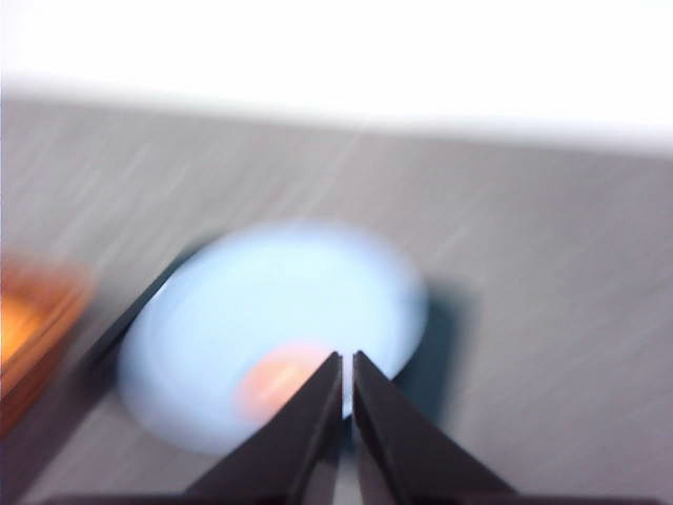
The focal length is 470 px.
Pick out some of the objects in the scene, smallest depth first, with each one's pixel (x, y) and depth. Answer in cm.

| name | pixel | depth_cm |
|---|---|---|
| orange wooden bowl | [40, 303] | 34.4 |
| light blue plate | [250, 294] | 39.7 |

